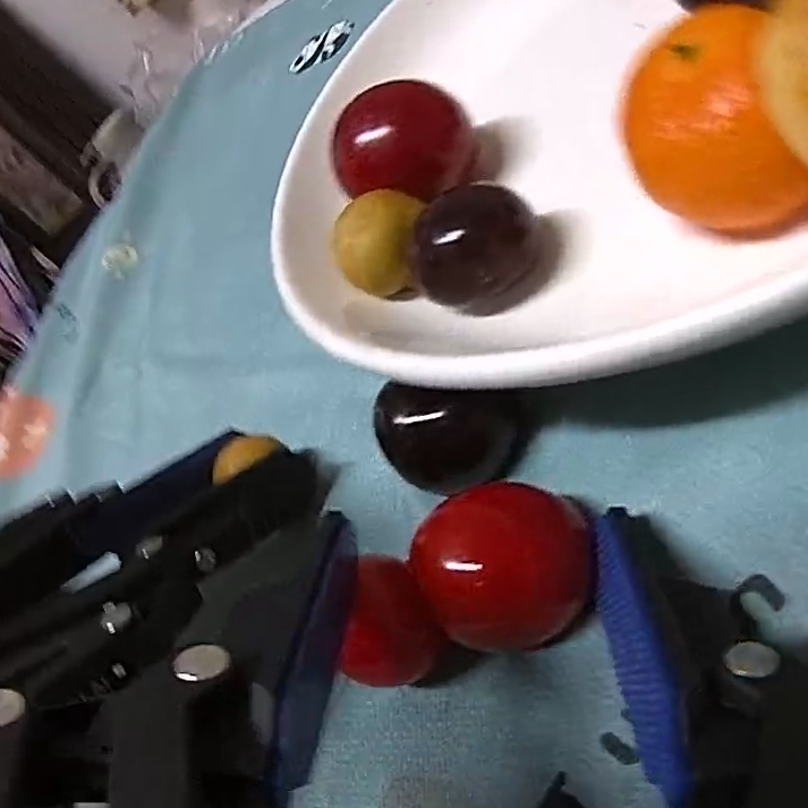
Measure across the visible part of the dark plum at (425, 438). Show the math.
Actual size ≈ 3.3 cm
Endpoints: (372, 434), (521, 448)
Size in the image = √((521 − 372)² + (448 − 434)²) = 150 px
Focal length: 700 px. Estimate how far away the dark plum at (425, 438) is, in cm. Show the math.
Distance from the camera = focal length × actual size / size in the image = 700 × 3.3 / 150 = 15.4 cm
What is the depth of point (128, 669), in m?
0.111
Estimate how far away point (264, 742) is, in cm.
6.5
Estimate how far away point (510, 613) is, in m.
0.108
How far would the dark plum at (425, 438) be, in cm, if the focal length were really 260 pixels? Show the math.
Distance from the camera = focal length × actual size / size in the image = 260 × 3.3 / 150 = 5.7 cm
